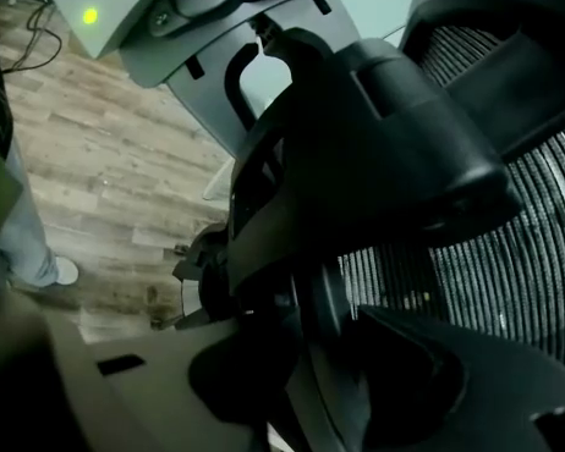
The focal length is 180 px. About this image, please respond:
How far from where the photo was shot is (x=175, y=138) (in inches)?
44.54

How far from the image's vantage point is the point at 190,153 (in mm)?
1176

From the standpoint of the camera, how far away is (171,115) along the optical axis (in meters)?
1.151

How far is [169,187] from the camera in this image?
1023 mm

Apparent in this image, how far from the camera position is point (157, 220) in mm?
927

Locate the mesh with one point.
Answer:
(538, 260)

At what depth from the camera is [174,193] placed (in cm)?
103.4
